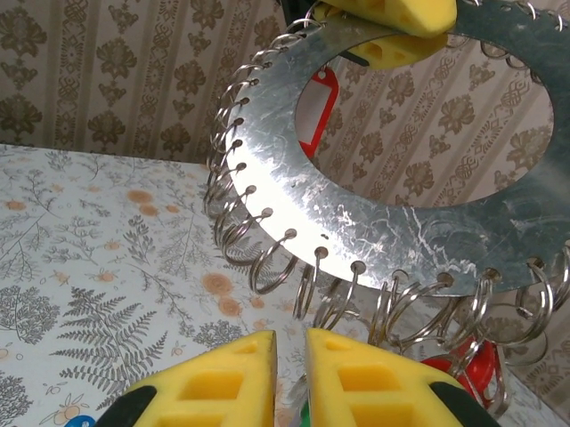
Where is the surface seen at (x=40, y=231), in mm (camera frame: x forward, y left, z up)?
(416, 299, -22)

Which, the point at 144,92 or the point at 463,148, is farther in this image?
the point at 144,92

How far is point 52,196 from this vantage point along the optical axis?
0.481 metres

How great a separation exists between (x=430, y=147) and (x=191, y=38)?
20.32 inches

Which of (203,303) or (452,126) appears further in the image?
(452,126)

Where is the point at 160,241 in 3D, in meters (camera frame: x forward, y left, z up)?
(0.484, 0.177, -0.039)

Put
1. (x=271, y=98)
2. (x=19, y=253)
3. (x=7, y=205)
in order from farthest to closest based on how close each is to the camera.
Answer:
1. (x=7, y=205)
2. (x=19, y=253)
3. (x=271, y=98)

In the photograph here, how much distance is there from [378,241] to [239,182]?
0.049 m

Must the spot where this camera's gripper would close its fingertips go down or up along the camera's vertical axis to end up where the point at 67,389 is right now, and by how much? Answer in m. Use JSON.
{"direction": "down", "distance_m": 0.109}

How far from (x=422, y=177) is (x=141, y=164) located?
21.43 inches

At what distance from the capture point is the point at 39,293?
0.347 metres

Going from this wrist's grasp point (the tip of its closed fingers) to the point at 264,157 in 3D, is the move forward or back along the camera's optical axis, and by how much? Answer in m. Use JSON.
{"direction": "forward", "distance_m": 0.027}

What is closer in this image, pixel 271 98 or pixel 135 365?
pixel 271 98

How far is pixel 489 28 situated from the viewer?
135 mm

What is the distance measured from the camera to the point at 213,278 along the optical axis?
45.9 centimetres

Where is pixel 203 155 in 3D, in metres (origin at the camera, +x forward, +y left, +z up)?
(0.845, 0.204, 0.141)

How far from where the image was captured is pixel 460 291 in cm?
8.9

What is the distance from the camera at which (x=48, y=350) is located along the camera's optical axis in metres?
0.302

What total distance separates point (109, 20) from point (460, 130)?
650 mm

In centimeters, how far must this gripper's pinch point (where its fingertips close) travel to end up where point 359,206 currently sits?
4.4

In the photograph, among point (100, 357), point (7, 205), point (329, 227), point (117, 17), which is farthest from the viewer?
point (117, 17)

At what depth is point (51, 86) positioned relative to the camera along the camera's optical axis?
0.604 m

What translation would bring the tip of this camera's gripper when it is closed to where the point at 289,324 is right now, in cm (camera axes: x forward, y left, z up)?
(34.6, -0.1, -10.5)

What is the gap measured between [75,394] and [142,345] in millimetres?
69

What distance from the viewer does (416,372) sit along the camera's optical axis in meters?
0.066

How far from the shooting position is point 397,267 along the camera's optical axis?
0.095 metres

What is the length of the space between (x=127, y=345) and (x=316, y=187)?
0.308m
